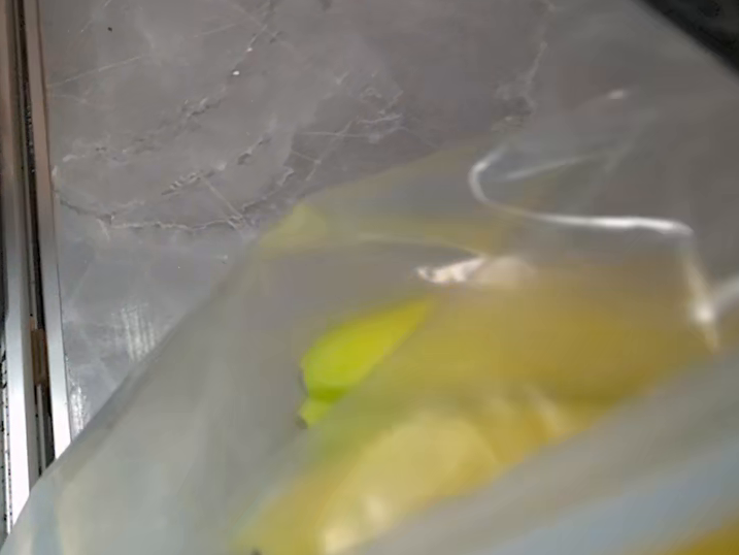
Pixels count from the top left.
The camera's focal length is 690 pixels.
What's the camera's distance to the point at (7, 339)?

31.5 centimetres

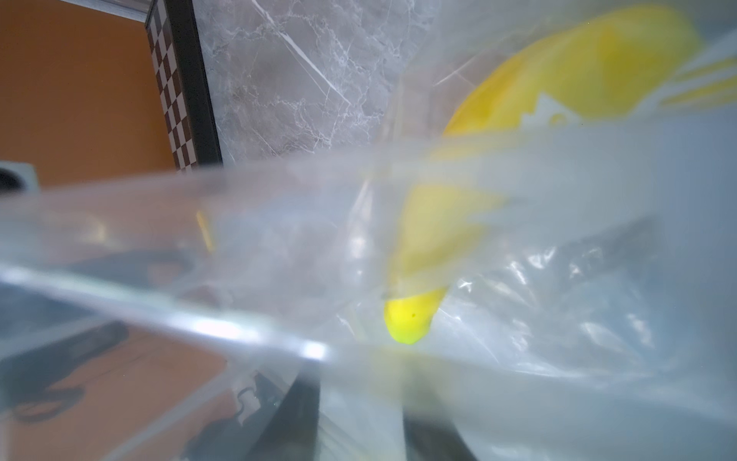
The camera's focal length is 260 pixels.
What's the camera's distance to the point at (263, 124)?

34.5 centimetres

